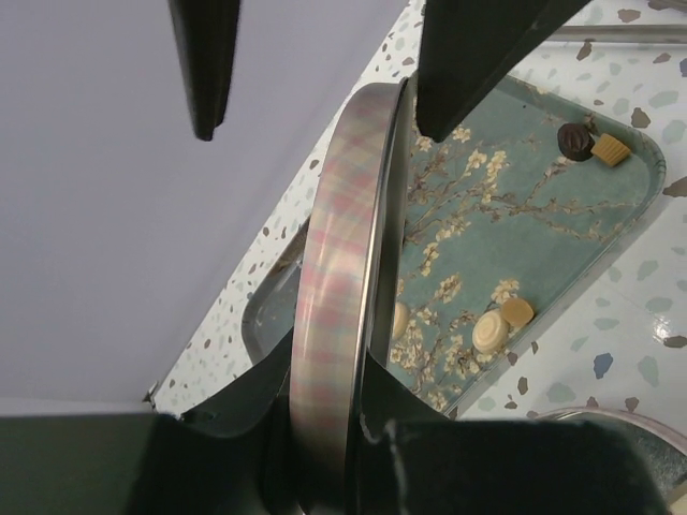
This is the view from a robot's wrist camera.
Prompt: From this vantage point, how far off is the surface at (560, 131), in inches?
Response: It's roughly 13.9 inches from the lens.

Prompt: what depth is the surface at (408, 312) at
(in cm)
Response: Roughly 42.1 centimetres.

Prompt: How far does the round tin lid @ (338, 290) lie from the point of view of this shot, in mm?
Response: 74 millimetres, roughly.

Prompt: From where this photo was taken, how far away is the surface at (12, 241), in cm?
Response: 52.6 centimetres or so.

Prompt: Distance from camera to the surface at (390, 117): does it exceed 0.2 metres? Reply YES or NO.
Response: NO

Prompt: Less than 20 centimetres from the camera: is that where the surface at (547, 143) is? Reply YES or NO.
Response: NO

